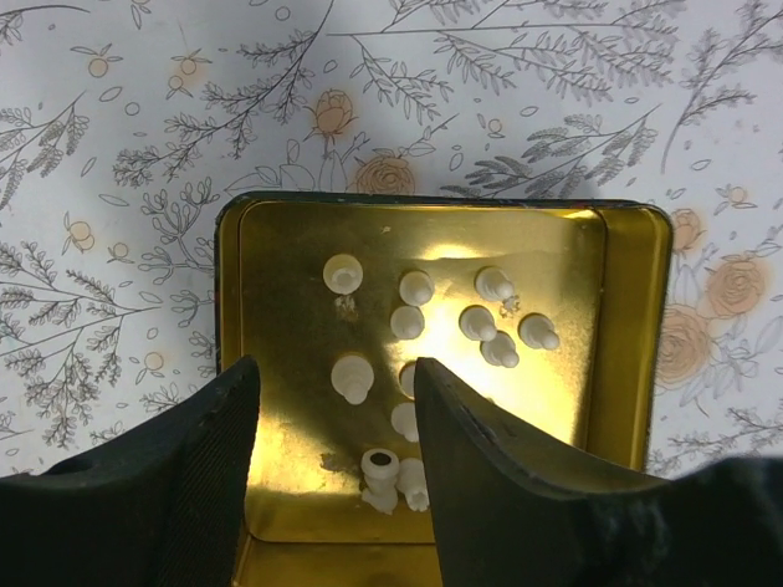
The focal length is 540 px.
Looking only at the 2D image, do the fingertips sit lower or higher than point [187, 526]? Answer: Higher.
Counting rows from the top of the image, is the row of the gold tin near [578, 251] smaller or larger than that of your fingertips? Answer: Smaller.
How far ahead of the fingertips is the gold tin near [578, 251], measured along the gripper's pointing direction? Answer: 9.6 centimetres.
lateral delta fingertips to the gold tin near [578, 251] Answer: Right: 11.1 centimetres.
